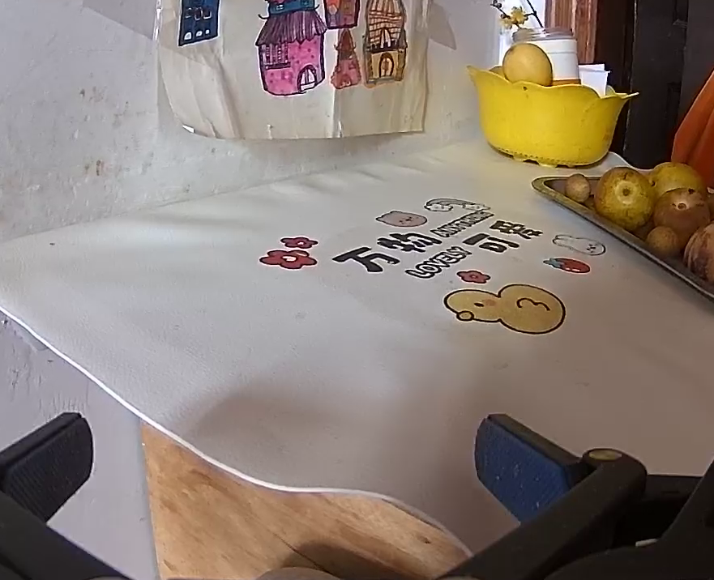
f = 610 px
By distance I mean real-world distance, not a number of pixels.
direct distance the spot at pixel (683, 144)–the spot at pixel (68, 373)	40.3 inches
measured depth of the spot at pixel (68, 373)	15.1 inches
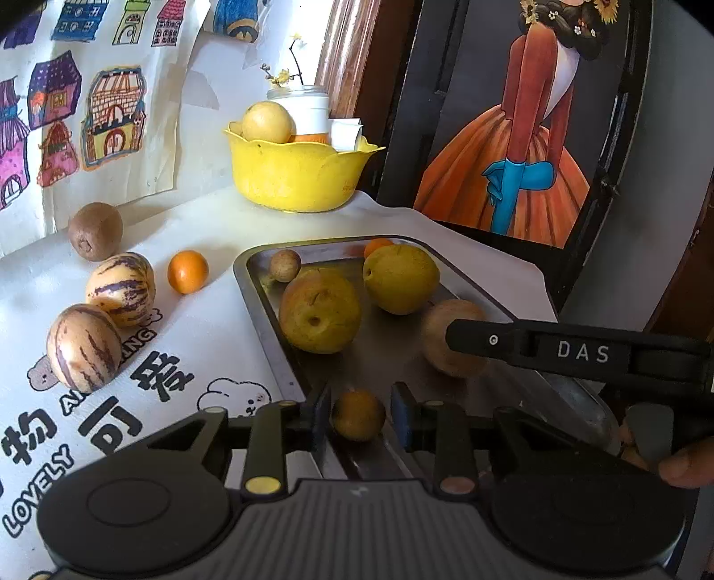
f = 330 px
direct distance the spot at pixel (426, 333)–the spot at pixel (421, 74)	25.5 inches
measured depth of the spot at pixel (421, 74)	22.6 inches
